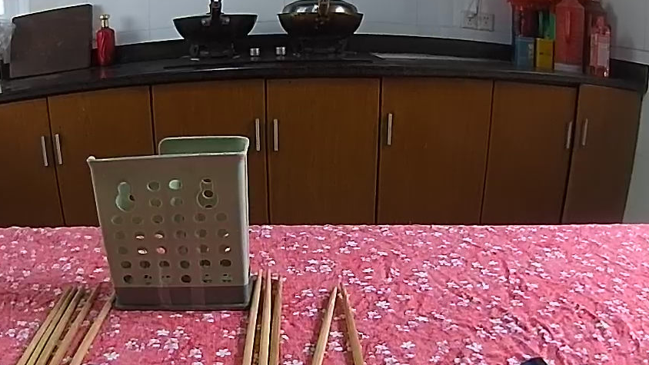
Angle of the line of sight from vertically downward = 72°
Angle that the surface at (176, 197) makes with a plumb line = 2°
